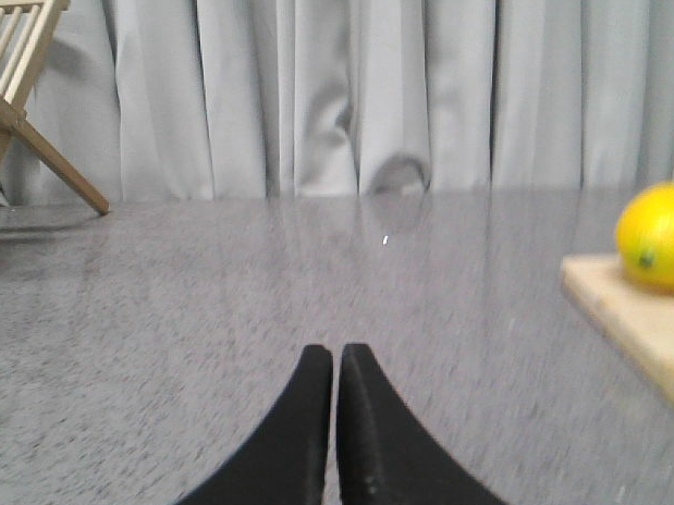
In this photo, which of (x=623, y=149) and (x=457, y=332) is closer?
(x=457, y=332)

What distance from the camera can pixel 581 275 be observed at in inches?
15.59

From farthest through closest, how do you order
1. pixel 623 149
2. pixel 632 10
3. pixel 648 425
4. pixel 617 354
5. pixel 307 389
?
1. pixel 623 149
2. pixel 632 10
3. pixel 617 354
4. pixel 648 425
5. pixel 307 389

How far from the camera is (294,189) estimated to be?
748 mm

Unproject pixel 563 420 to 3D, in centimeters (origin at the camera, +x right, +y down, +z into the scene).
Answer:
(11.2, 8.3, 27.3)

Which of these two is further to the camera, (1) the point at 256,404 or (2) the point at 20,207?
(2) the point at 20,207

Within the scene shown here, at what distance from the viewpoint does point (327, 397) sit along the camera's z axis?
0.305 ft

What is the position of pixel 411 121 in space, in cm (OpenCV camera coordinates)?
(9.7, -17.2, 69.9)

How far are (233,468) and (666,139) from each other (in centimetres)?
81.5

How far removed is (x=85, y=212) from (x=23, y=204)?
13.9cm

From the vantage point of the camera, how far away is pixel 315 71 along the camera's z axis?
68.6cm

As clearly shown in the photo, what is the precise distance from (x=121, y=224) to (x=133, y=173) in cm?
12.0

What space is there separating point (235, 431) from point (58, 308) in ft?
0.762

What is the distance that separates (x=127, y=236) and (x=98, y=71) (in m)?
0.247

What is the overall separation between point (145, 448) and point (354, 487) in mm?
215

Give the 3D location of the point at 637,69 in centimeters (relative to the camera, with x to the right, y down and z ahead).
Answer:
(37.8, -23.1, 67.3)

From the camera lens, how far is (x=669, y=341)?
305 mm

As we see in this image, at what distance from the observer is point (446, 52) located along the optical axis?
0.692m

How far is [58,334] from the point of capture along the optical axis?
38.6cm

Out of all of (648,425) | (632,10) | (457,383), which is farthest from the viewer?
(632,10)

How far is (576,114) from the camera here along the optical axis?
704mm

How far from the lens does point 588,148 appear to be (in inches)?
28.54

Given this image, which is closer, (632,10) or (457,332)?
(457,332)
